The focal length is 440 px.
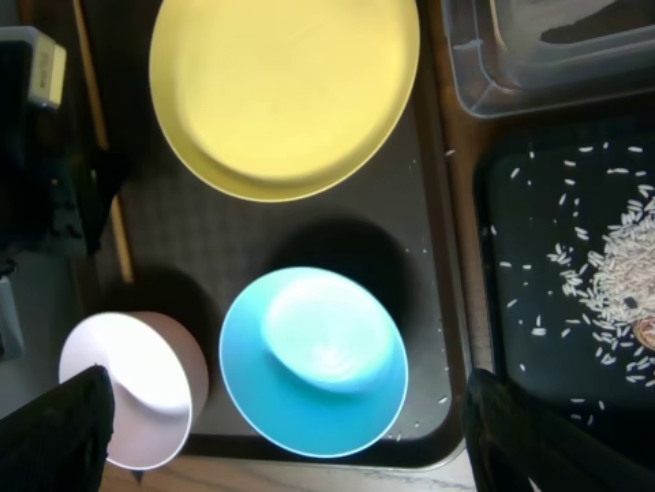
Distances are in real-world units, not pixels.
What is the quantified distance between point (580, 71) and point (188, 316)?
0.991 ft

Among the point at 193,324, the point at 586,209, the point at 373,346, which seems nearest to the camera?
the point at 586,209

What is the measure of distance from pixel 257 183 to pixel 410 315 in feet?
0.45

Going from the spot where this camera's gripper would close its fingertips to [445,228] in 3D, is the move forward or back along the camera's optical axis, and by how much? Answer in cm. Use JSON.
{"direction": "forward", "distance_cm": 19.3}

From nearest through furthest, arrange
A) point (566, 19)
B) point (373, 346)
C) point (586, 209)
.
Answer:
point (566, 19) < point (586, 209) < point (373, 346)

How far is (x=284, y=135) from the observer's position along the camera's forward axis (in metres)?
0.30

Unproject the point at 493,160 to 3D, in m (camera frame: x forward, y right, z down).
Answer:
(0.276, 0.098, -0.051)

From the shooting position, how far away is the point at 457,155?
0.28 meters

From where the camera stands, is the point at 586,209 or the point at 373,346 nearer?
the point at 586,209

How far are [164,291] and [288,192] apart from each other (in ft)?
0.44

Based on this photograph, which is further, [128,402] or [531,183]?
[128,402]

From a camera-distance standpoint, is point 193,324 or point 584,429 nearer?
point 584,429

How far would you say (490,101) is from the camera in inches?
10.70

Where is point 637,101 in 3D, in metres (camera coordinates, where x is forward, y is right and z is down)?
(0.255, 0.166, -0.078)

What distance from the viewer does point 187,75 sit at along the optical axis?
12.36 inches

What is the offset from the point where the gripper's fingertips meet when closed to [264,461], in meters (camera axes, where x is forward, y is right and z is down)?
(0.246, -0.040, 0.133)

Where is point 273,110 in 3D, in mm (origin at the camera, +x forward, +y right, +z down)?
(304, -38, -94)

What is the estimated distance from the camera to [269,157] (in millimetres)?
308

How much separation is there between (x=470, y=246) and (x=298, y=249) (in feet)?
0.37

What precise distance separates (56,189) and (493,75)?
263 millimetres

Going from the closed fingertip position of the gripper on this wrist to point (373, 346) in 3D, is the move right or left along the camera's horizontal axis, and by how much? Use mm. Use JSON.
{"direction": "right", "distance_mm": 40}

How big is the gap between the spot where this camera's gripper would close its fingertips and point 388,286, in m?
0.21

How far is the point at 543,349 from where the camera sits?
0.28 meters

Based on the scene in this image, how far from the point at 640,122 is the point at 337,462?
28.4 cm

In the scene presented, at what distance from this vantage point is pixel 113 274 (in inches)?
13.99

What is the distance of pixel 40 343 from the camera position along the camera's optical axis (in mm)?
335

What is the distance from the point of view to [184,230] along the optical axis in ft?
1.10
